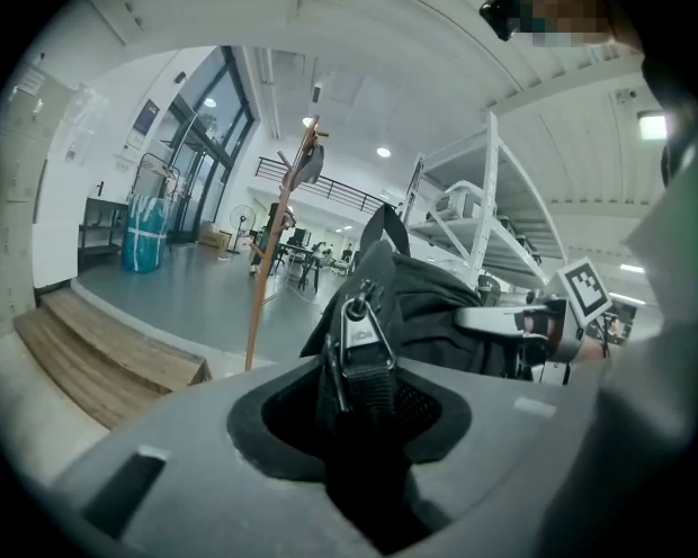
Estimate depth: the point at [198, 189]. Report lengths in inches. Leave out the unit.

122.4

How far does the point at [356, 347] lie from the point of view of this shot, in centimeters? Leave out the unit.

8.5

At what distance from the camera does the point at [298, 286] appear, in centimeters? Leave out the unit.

310.3

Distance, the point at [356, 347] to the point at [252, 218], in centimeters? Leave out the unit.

561.2

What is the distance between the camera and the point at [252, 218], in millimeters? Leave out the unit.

4529

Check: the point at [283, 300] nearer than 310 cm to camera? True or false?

true

